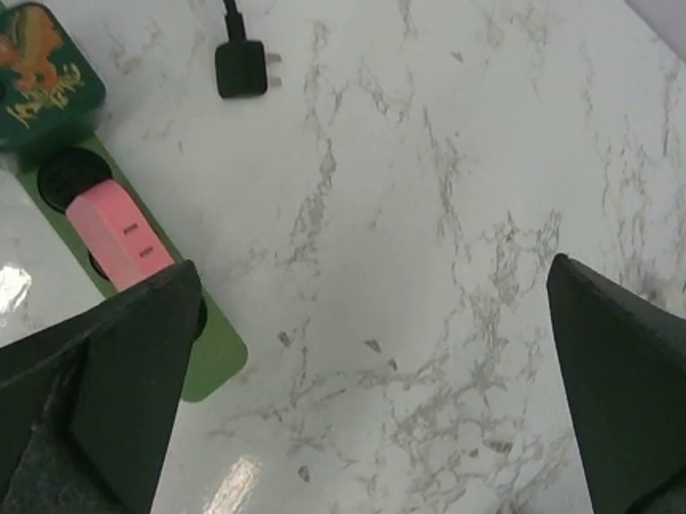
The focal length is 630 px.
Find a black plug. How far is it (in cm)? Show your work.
Location: (239, 61)
Opposite edges: (237, 12), (243, 95)
Size in the image = √((243 - 237)² + (95 - 12)²) = 83 px
Physical size ≈ 5.1 cm
Depth = focal length · physical size / size in the image = 630 · 5.1 / 83 = 38.7 cm
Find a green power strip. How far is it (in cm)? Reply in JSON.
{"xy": [218, 352], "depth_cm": 35.3}
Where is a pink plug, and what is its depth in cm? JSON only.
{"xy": [105, 217], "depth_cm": 28.3}
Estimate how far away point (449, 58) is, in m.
0.48
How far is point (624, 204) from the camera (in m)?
0.54
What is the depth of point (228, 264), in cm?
39.1
